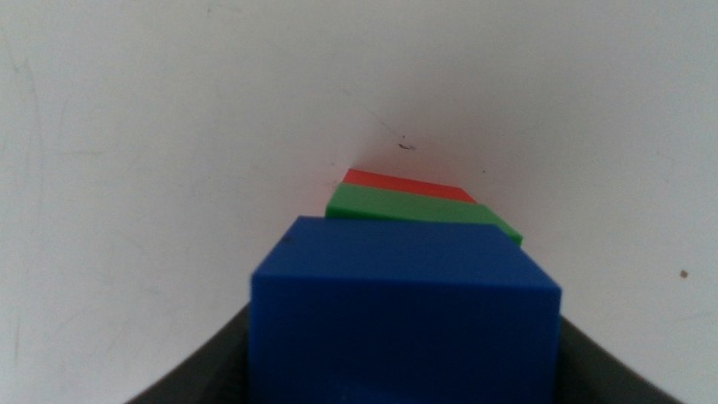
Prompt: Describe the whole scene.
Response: A large blue block fills the bottom middle of the view, with a green block and then a red block partly showing beyond it. Dark, blurry shapes that look like gripper fingers are on both sides of the blue block. The pale surface around them is mostly bare, with a few small dark specks and faint scuffs.

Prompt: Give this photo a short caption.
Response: Blue, green and red blocks close together

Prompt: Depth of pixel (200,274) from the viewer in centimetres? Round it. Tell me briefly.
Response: It's roughly 24 cm from the lens.

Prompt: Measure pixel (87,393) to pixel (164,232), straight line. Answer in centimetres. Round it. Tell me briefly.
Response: Roughly 8 cm in a straight line.

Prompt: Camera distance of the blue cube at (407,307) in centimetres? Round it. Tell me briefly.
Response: Somewhere near 9 cm.

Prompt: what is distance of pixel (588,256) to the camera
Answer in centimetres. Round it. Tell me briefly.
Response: Maybe 24 cm.

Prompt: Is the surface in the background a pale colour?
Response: Yes, it's light grey or white.

